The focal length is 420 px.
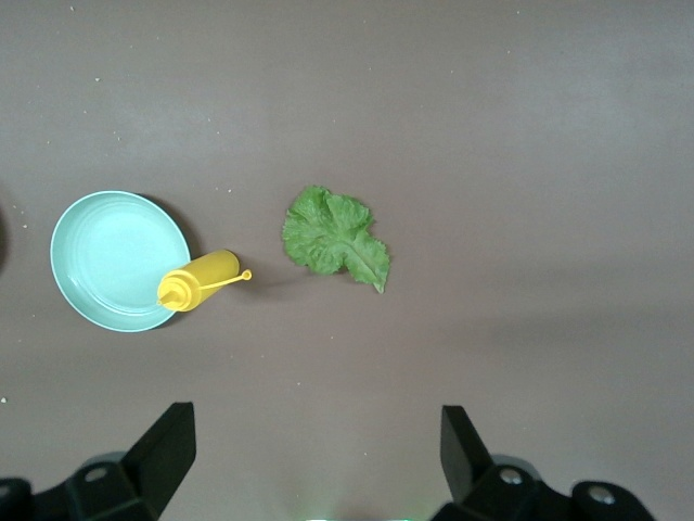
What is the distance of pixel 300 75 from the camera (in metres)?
0.536

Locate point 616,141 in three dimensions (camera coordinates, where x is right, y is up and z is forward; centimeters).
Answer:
(34.1, 15.4, 53.2)

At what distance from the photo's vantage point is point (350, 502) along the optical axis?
0.657m

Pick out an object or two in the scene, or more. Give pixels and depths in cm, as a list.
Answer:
- green lettuce leaf [331, 238]: 56.4 cm
- yellow squeeze bottle [197, 280]: 45.5 cm
- mint-green plate [114, 262]: 59.3 cm

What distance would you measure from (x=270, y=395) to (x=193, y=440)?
1.628ft

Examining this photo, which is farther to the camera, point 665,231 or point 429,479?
point 429,479

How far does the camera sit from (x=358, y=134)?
0.547 metres

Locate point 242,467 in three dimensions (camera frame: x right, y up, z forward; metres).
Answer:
(-0.169, -0.321, 0.655)

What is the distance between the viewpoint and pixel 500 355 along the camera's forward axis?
0.596 metres

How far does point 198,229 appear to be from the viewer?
58.2 cm

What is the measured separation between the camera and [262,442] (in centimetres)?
64.4

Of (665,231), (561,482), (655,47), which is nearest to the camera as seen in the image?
(655,47)

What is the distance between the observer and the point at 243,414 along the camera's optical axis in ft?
2.086

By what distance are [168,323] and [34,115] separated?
0.335 meters

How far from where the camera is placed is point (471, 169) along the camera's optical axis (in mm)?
548

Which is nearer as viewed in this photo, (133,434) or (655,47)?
(655,47)

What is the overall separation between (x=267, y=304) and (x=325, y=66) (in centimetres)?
32.8

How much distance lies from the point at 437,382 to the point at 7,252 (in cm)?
65.4
